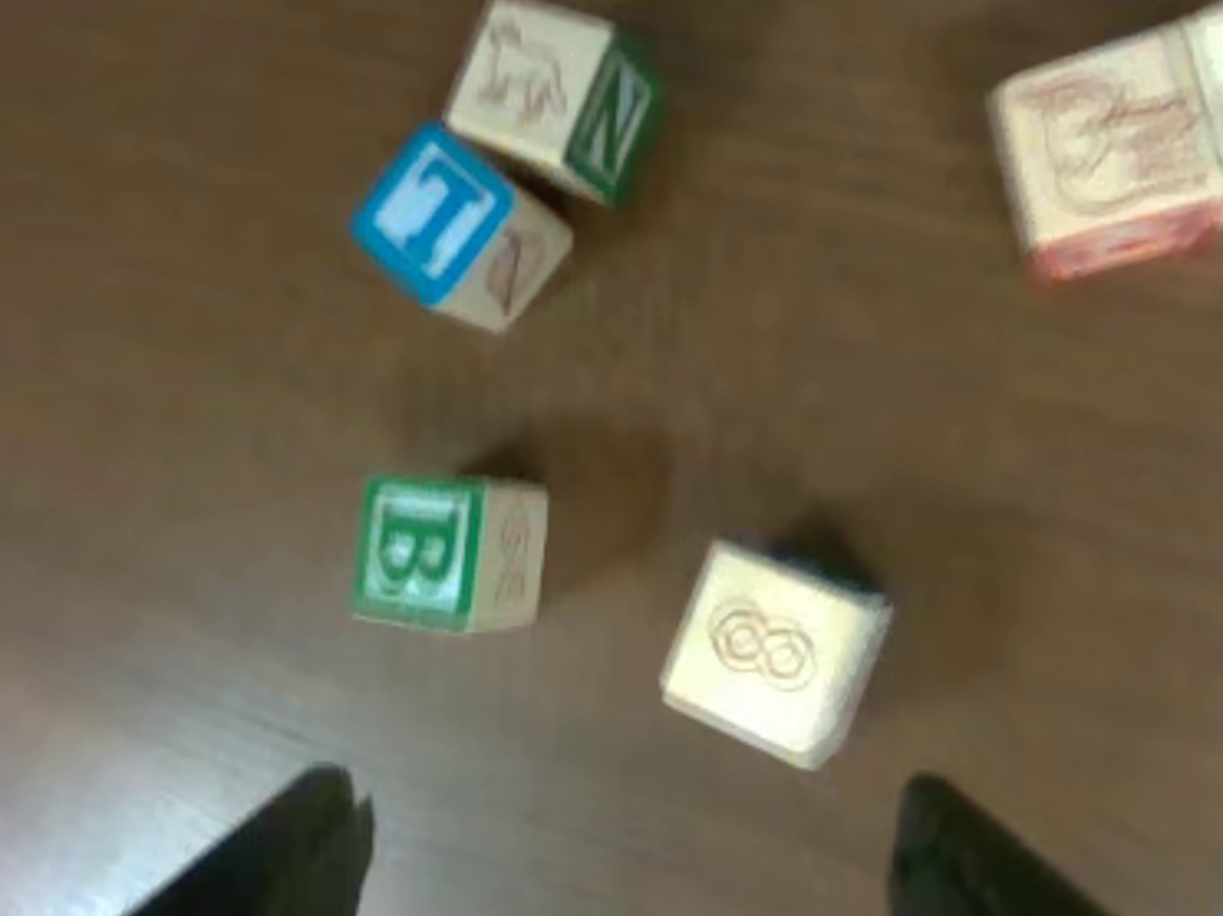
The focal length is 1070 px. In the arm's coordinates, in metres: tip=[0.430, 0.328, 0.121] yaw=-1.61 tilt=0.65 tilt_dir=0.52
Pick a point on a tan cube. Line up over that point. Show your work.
Tan cube: pixel (779, 637)
Spot straight below the gripper: (835, 690)
Gap right in the image ≈ -0.009 m
Gap up in the image ≈ 0.010 m
Image right, in the arm's axes = (cos(yaw), sin(yaw)) = (cos(-1.61), sin(-1.61)) = (-0.039, -0.999)
Image up, in the arm's axes = (-sin(yaw), cos(yaw)) = (0.999, -0.039)
Move = gap right × image right + gap up × image up = -0.009 × (-0.039, -0.999) + 0.010 × (0.999, -0.039) = (0.010, 0.009) m
Goal = tip + move = (0.430, 0.328) + (0.010, 0.009) = (0.440, 0.337) m
Length of the move = √(0.010² + 0.009²) = 0.013 m
Lined up already (within 0.02 m)? 0.013 < 0.02, so yes
